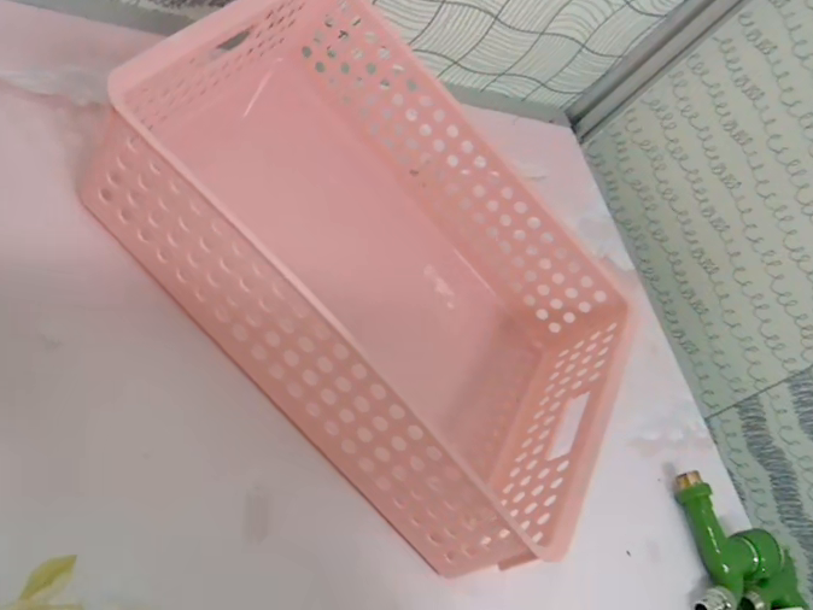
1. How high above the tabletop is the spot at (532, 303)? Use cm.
2.5 cm
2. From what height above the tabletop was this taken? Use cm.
37.9 cm
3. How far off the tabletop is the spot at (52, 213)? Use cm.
0.0 cm
